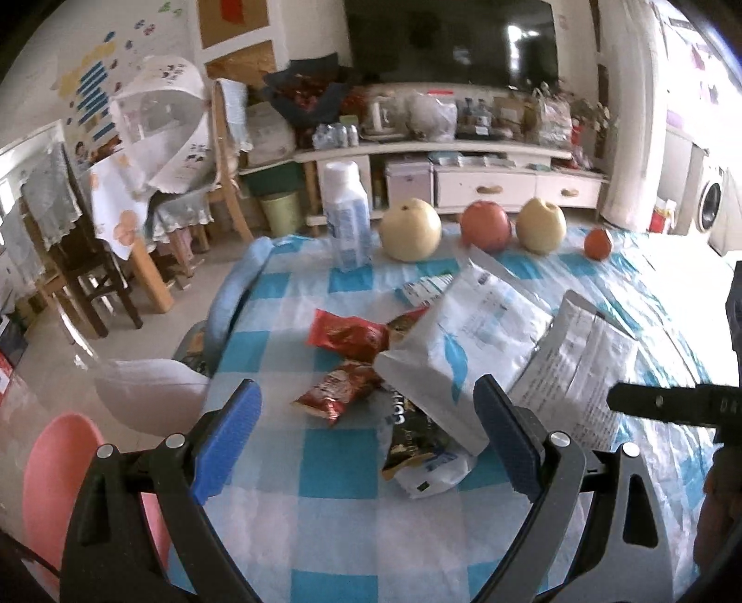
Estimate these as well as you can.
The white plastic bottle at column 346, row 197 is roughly five centimetres across.
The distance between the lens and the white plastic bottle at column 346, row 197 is thirty-one centimetres.
